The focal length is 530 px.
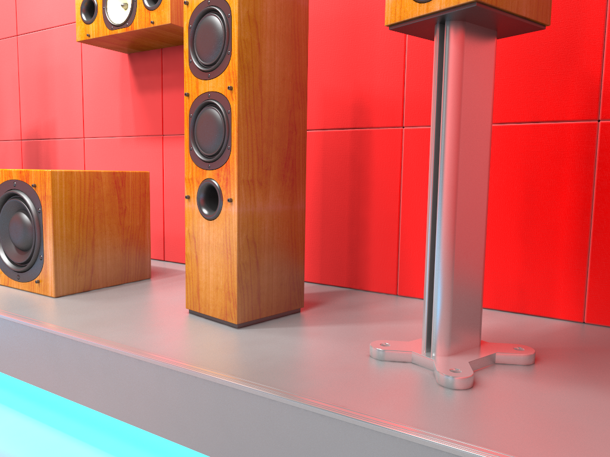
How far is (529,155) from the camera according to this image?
1.36 metres

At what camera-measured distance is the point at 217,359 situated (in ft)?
3.36

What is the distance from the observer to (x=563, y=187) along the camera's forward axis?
1321 mm

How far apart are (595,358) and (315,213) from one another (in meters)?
0.91

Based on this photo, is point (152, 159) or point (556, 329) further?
point (152, 159)

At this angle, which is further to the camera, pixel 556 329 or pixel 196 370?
pixel 556 329

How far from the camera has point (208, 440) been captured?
0.95m

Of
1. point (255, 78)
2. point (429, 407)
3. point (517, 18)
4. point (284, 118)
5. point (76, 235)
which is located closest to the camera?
point (429, 407)

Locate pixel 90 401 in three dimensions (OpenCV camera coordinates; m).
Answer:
(-0.46, 0.37, 1.14)

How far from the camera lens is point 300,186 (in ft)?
4.40

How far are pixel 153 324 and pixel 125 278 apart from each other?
19.5 inches

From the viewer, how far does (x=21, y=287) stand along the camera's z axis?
5.17 feet

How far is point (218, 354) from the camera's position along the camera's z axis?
3.45 feet

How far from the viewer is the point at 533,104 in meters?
1.34

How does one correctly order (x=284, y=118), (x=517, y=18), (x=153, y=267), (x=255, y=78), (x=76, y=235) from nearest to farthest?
(x=517, y=18), (x=255, y=78), (x=284, y=118), (x=76, y=235), (x=153, y=267)

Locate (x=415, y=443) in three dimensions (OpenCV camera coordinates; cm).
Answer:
(15, 30, 73)

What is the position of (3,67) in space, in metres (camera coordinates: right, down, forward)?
(-1.50, -0.80, 2.64)

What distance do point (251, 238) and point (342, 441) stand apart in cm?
56

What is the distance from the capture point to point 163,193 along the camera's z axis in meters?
2.10

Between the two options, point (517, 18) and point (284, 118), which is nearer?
point (517, 18)

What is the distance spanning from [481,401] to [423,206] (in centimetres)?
75

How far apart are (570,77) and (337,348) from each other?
2.86ft

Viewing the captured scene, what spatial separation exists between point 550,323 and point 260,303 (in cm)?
73
